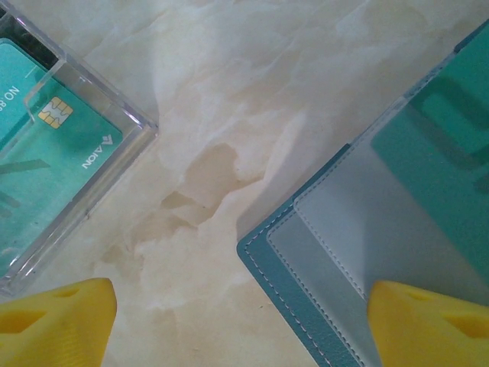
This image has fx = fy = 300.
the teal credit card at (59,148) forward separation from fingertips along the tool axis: 5.0 cm
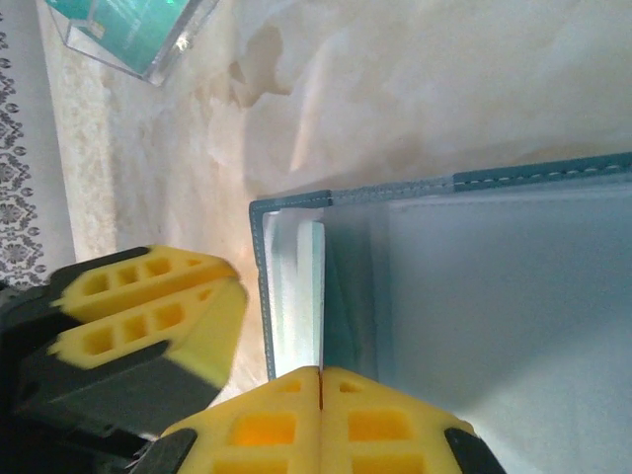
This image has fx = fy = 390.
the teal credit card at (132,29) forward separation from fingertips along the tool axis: 14.8 cm
